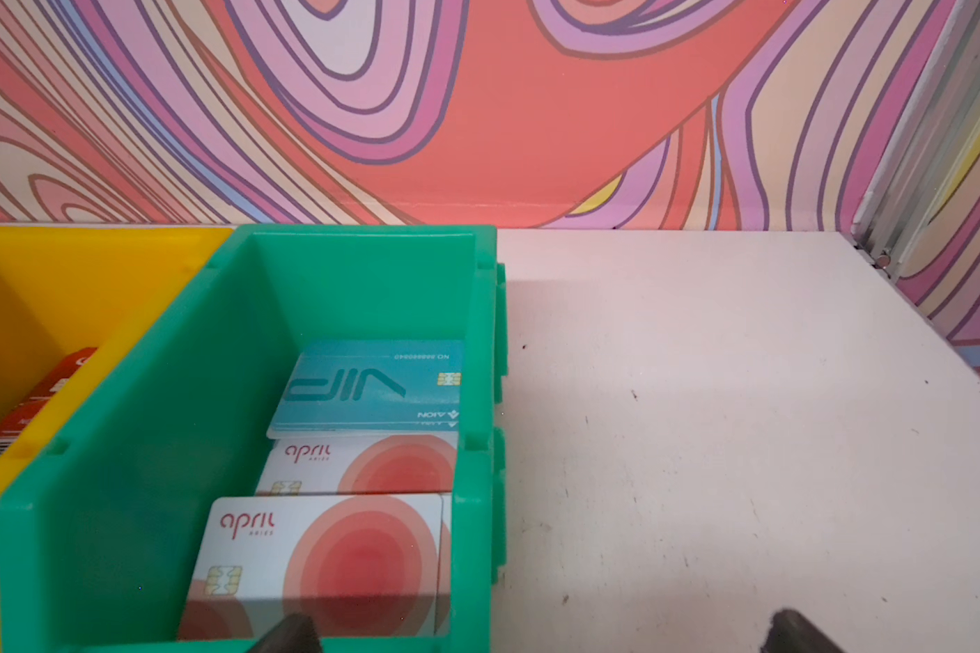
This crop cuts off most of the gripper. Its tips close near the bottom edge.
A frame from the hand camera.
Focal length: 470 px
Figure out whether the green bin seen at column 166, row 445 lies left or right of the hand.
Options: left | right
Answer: left
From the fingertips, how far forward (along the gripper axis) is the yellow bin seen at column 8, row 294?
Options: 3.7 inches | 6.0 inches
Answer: 6.0 inches
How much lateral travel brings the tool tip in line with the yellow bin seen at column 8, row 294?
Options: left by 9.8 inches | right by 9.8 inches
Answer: left by 9.8 inches
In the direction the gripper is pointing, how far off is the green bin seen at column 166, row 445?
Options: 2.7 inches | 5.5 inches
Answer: 2.7 inches
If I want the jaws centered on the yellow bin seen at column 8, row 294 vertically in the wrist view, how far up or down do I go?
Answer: up by 0.8 inches
